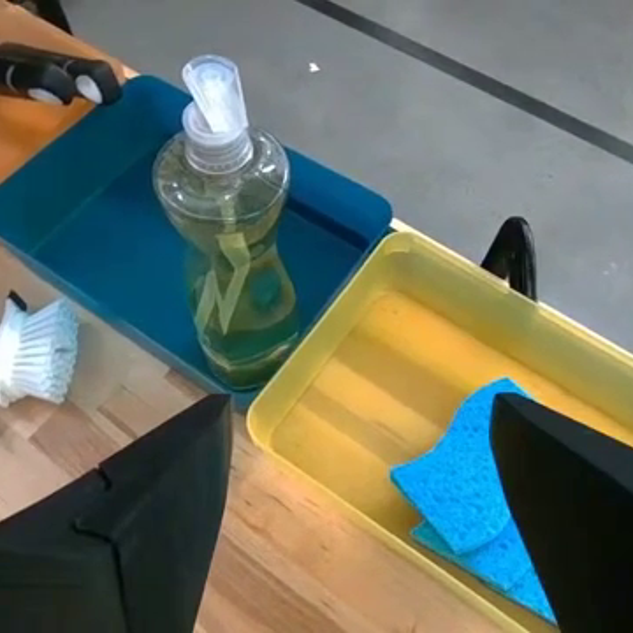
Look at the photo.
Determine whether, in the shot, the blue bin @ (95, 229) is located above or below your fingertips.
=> above
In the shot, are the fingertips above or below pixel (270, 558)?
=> above
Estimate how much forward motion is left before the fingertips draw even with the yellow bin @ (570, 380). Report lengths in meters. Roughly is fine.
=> 0.28m
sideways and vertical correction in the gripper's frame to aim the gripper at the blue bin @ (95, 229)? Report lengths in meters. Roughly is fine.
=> 0.20m left, 0.04m down
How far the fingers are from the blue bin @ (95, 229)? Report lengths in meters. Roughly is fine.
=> 0.43m
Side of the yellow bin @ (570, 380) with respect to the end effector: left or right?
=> right
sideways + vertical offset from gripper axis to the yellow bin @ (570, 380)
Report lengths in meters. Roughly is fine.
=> 0.17m right, 0.13m down
